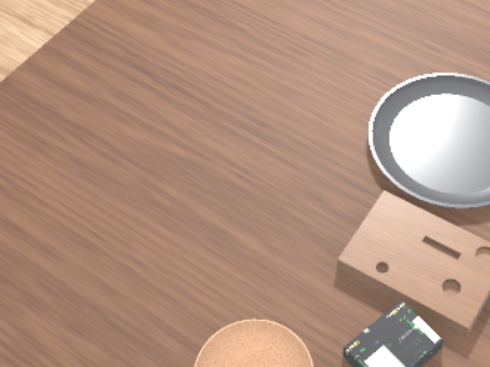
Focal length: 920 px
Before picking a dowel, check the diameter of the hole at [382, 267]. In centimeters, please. 1.2 centimeters
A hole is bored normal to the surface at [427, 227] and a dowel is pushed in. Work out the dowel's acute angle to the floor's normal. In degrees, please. 0 degrees
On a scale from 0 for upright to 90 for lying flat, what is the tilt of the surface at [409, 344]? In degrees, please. 90 degrees
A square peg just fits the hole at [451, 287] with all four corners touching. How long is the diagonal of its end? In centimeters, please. 1.7 centimeters
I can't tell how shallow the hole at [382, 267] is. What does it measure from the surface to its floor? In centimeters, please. 0.8 centimeters
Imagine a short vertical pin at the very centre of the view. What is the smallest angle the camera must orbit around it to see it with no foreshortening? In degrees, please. 55 degrees
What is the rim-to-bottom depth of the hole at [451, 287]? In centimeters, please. 0.7 centimeters
